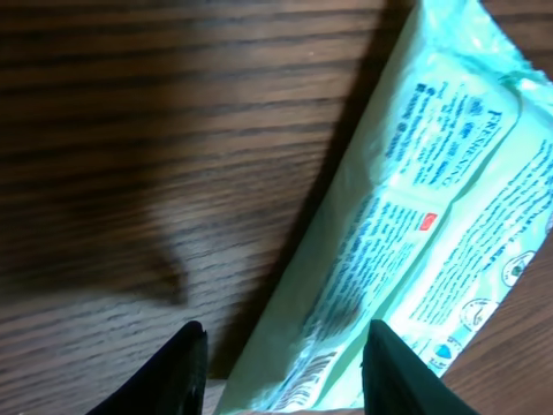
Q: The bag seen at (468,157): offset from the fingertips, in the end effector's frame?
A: Right by 4.4 centimetres; up by 4.5 centimetres; forward by 1.3 centimetres
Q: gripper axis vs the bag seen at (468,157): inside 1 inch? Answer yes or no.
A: No
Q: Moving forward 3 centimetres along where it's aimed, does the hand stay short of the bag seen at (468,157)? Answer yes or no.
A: No
